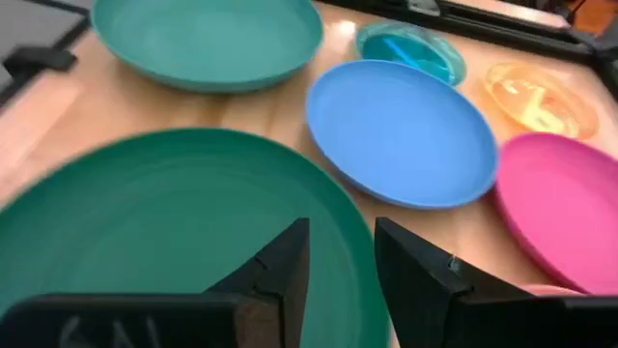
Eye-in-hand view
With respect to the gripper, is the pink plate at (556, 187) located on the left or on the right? Pretty sure it's right.
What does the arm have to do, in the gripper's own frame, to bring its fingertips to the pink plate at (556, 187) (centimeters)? Move the gripper 24.6 cm to the right, 6.9 cm down and 20.4 cm forward.
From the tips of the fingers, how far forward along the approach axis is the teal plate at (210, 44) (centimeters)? 29.8 cm.
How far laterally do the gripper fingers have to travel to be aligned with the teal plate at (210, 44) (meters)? 0.129 m to the left or so.
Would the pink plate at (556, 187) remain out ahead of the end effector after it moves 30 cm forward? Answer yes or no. no
